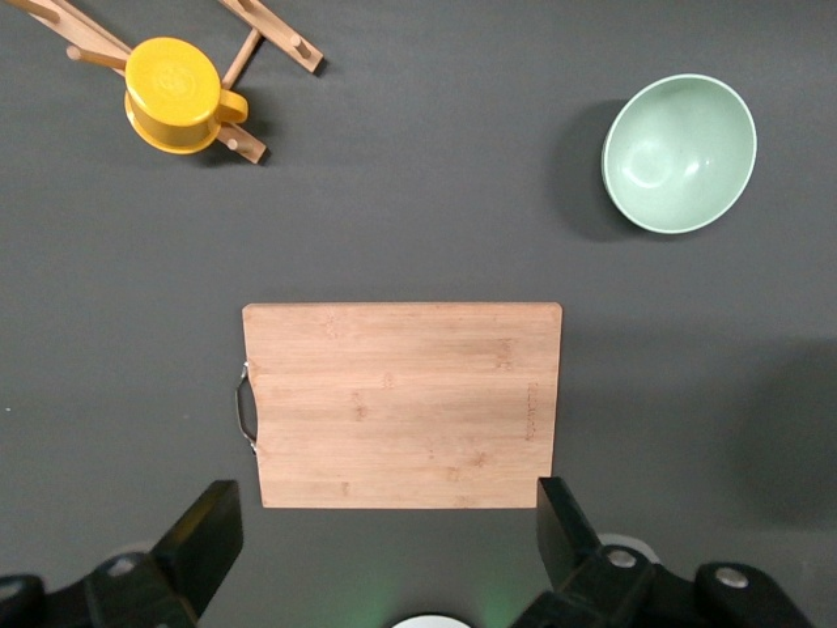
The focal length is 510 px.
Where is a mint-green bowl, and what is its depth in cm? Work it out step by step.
Position in the image: (678, 156)
Edges: (629, 102), (731, 204)
Span in pixels = sqrt((731 - 629)^2 + (204 - 102)^2) = 144 px
Physical span ≈ 13.3 cm
Depth = focal length * physical span / span in pixels = 510 * 13.3 / 144 = 47.1 cm
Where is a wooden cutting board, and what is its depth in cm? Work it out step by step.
Position in the image: (394, 404)
Edges: (256, 406), (555, 406)
Span in pixels = 555 - 256 = 299 px
Physical span ≈ 32.3 cm
Depth = focal length * physical span / span in pixels = 510 * 32.3 / 299 = 55.1 cm
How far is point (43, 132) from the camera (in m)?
0.490
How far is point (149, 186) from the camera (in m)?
0.502
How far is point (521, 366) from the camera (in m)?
0.537
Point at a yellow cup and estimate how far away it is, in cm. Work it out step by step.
Position in the image: (178, 104)
Edges: (133, 51), (212, 140)
Span in pixels = sqrt((212 - 133)^2 + (140 - 51)^2) = 119 px
Physical span ≈ 9.0 cm
Depth = focal length * physical span / span in pixels = 510 * 9.0 / 119 = 38.6 cm
